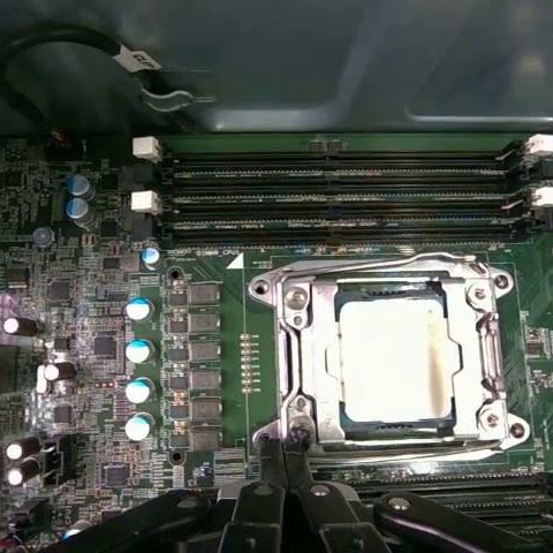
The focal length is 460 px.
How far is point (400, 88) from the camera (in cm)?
16.0
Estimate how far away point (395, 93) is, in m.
0.16
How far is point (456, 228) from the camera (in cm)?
17.9
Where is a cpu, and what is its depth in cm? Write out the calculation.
Pixel: (398, 357)
Endpoints: (396, 297), (401, 421)
Apparent size = sqrt((401 - 396)^2 + (421 - 297)^2) = 124 px
Physical size: about 4.4 cm
Depth = focal length * physical size / apparent size = 460 * 4.4 / 124 = 16.3 cm
